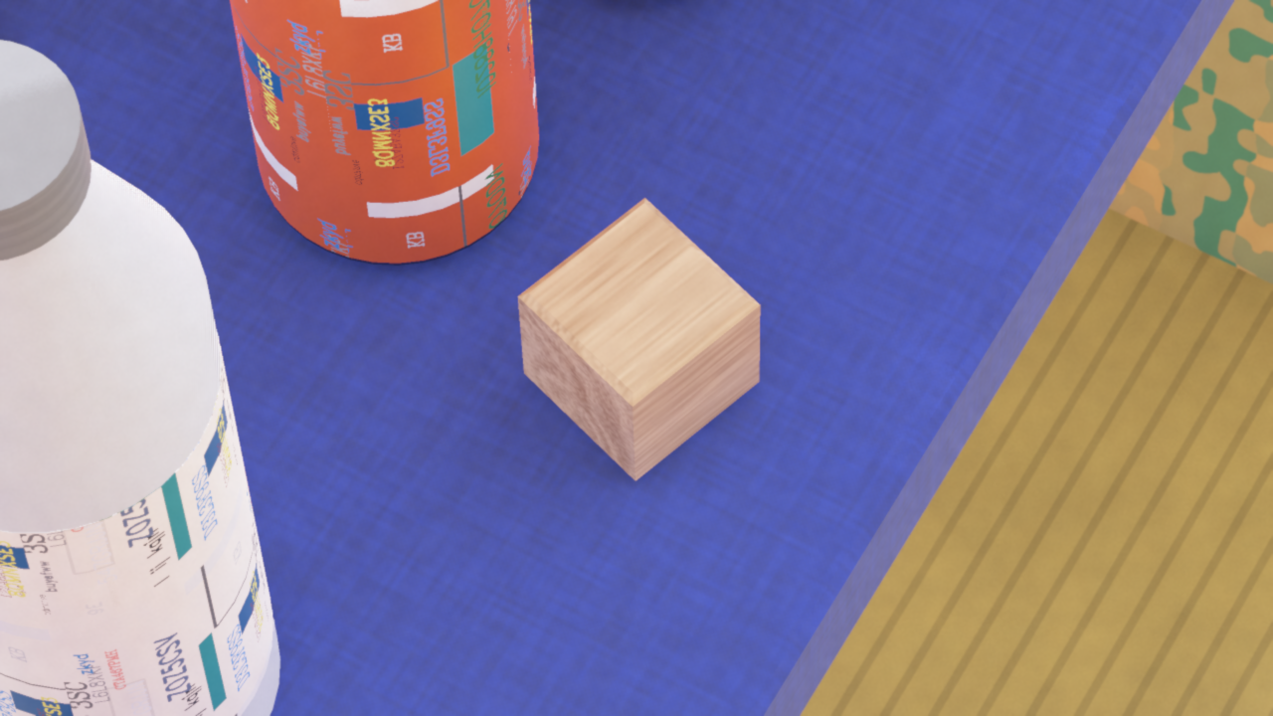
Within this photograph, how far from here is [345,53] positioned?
2.529ft

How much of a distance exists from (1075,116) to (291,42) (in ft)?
0.53

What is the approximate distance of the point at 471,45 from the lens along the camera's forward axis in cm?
78.0

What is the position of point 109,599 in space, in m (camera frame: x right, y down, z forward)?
(-0.084, 0.038, 0.712)

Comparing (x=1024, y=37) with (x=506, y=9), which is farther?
(x=1024, y=37)

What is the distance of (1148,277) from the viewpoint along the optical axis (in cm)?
179.7

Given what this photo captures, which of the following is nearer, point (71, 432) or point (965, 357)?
point (71, 432)

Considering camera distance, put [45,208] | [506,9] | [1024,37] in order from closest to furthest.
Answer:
[45,208] → [506,9] → [1024,37]

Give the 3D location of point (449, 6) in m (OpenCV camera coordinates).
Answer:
(-0.032, -0.060, 0.765)

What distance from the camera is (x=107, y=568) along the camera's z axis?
70.4 centimetres

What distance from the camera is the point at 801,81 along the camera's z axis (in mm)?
855

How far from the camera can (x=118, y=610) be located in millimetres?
716

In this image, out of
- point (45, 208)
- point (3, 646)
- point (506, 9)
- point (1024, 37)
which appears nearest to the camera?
point (45, 208)

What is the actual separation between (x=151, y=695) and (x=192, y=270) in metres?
0.09

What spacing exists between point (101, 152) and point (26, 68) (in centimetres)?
20.5

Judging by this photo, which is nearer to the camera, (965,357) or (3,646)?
(3,646)

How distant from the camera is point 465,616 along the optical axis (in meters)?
0.80

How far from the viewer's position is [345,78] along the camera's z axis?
2.551 ft

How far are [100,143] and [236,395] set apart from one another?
0.06m

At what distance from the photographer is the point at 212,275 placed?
0.84 meters

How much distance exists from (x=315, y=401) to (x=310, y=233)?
0.03 meters

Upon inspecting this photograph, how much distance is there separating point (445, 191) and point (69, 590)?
0.14 metres

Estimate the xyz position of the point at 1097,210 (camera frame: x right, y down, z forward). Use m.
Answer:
(0.089, -0.028, 0.864)
